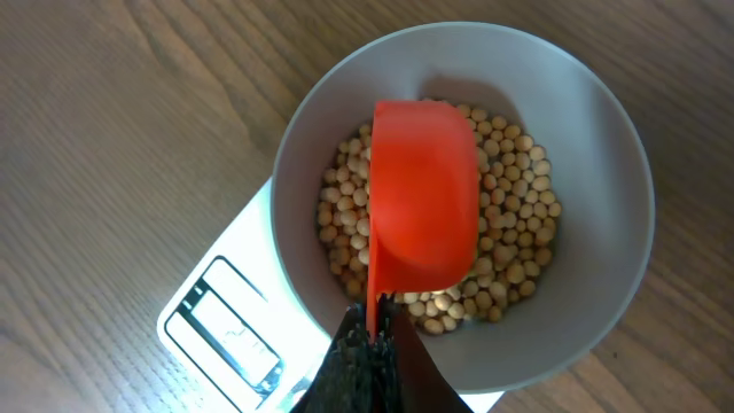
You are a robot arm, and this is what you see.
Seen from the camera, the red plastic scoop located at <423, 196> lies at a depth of 10 cm.
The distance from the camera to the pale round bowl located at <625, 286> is 11 cm.
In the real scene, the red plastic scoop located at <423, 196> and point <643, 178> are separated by 7 cm, point to point.
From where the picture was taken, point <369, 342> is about 8 cm away.
